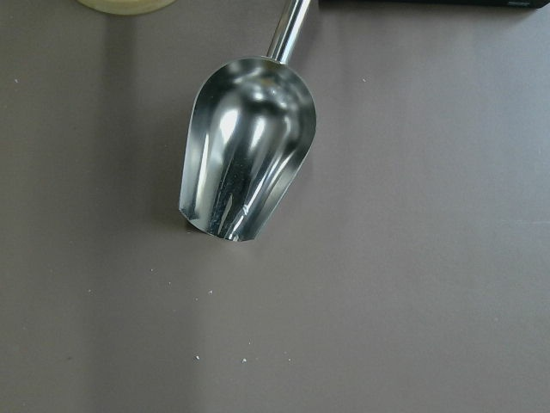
**What distance is the spot at pixel [76, 348] from the camera at, in cm?**
33.1 centimetres.

**Measure the straight-line distance from the metal scoop at [245, 163] to the spot at pixel [205, 126]. Give it in cm.**
4.3 centimetres.

**Distance of the metal scoop at [245, 163] from camera < 20 centimetres? Return a boolean.**
False

**Please tell me the depth of the spot at pixel [356, 307] as seen from the camera. Give it in cm.**
34.3 centimetres.

**Compute the norm of the vector from the spot at pixel [16, 136] to the spot at pixel [76, 348]. Give it in cm.**
18.7 centimetres.

**Would you say the spot at pixel [16, 136] lies more than 24 centimetres from where the camera is? Return a boolean.**
True

**Looking at this photo, what's the depth of the spot at pixel [177, 188], in cm?**
34.2 centimetres.

